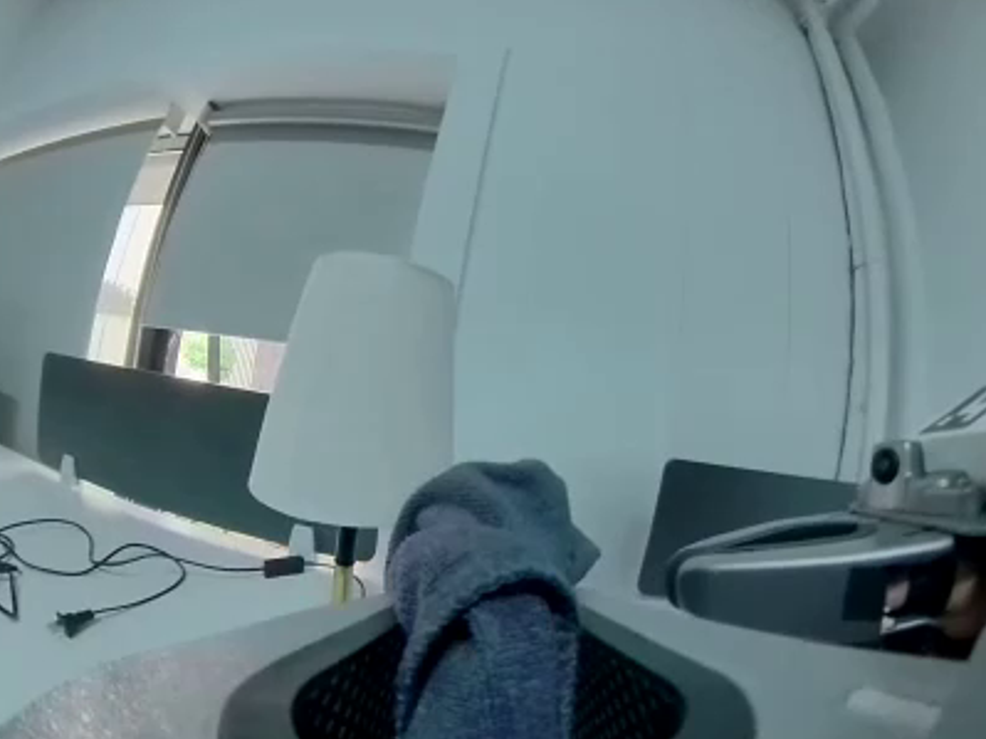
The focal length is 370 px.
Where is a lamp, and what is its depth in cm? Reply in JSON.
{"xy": [354, 386], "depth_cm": 22.0}
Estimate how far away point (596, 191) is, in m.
0.679
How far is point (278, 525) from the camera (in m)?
0.535
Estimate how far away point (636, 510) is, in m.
0.693
